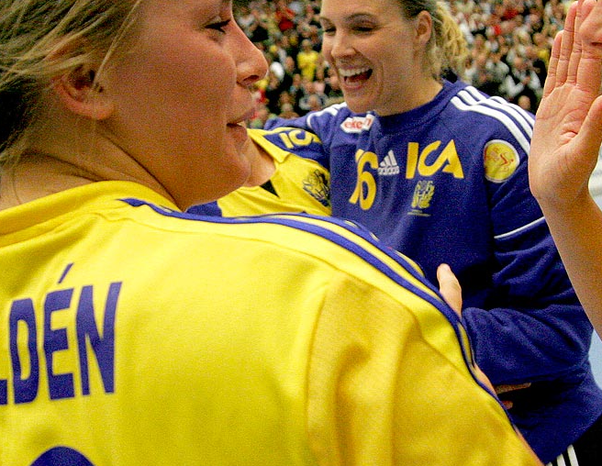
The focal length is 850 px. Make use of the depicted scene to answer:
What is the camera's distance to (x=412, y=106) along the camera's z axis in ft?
8.36

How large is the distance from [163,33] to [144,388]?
0.46 meters

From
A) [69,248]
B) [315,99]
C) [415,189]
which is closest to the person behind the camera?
[69,248]

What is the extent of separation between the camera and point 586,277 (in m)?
1.47

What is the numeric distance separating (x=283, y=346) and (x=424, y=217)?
1.52 meters

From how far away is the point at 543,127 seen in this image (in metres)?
1.55

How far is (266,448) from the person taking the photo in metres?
0.83

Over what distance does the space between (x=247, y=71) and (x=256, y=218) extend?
606mm

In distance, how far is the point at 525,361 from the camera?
6.69ft

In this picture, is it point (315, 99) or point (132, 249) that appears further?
point (315, 99)

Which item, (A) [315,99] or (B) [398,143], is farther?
(A) [315,99]

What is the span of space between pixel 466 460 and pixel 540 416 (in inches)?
55.2

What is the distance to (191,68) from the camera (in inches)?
43.2

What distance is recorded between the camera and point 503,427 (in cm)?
87

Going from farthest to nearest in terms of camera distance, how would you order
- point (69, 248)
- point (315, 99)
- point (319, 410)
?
point (315, 99)
point (69, 248)
point (319, 410)

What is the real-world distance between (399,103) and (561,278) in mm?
755

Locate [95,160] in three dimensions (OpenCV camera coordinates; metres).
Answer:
(-0.27, -0.10, 1.12)

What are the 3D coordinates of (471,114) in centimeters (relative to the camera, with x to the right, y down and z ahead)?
(48, -33, 235)

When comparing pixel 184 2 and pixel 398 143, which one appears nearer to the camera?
pixel 184 2

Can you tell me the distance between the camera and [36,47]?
106 cm

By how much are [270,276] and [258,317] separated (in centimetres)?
4

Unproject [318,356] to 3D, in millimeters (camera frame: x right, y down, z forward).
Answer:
(18, 117, 816)

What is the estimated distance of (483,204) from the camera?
2194 mm
